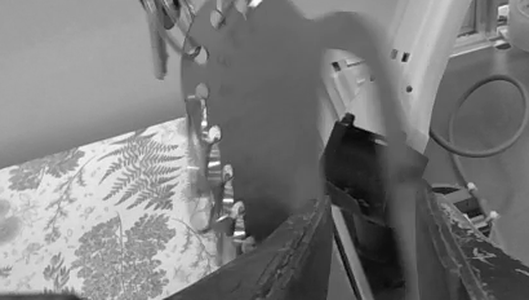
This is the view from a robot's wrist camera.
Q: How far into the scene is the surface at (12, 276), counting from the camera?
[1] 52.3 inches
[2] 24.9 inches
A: 2
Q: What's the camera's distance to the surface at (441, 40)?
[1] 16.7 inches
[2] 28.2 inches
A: 1
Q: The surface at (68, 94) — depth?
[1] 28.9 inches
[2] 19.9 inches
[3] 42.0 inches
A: 1
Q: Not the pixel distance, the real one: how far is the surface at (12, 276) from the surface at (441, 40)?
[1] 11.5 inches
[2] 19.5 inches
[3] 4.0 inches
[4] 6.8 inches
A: 2
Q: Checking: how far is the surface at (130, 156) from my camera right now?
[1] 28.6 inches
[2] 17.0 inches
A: 1
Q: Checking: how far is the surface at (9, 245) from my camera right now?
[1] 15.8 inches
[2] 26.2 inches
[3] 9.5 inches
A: 2
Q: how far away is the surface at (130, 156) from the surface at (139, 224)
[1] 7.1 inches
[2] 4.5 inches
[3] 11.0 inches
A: 2
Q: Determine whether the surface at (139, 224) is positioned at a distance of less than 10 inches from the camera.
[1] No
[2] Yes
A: 1
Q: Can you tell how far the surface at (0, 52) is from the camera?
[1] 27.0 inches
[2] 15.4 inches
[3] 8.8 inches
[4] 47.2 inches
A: 1
